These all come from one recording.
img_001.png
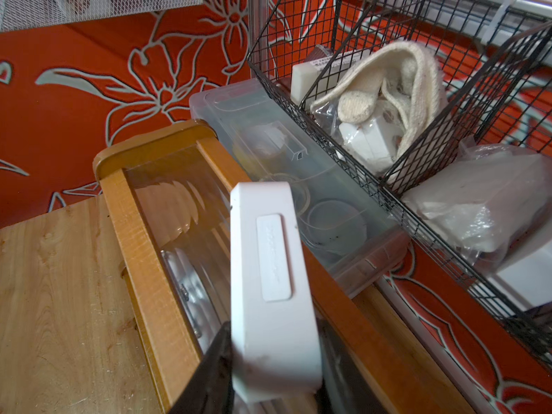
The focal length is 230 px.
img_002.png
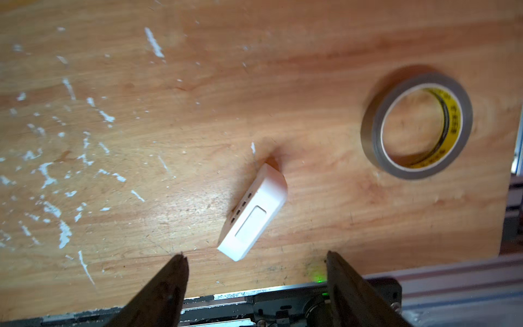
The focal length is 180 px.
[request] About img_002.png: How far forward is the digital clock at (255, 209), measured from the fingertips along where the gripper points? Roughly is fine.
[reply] approx. 7 centimeters
